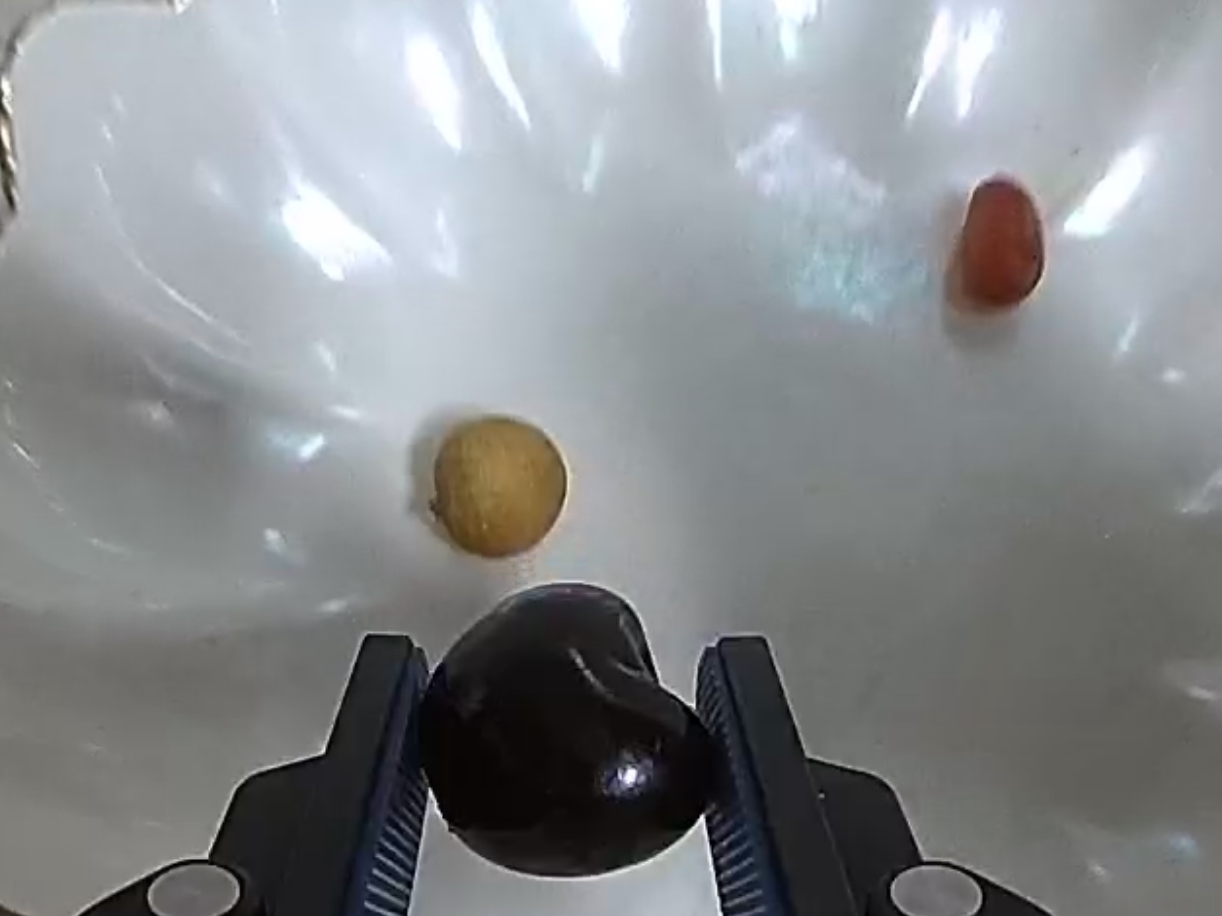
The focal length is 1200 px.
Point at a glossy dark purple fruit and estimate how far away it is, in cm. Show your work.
Position in the image: (558, 751)
Opposite edges: (441, 810), (659, 680)
Span in the image = √((659 - 441)² + (810 - 680)²) = 254 px
True span ≈ 2.3 cm
Depth = focal length · true span / span in the image = 1200 · 2.3 / 254 = 10.9 cm
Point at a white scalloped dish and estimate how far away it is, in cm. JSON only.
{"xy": [601, 117], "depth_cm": 24.4}
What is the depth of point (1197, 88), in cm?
22.6
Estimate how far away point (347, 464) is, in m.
0.208
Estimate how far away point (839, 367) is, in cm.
22.8
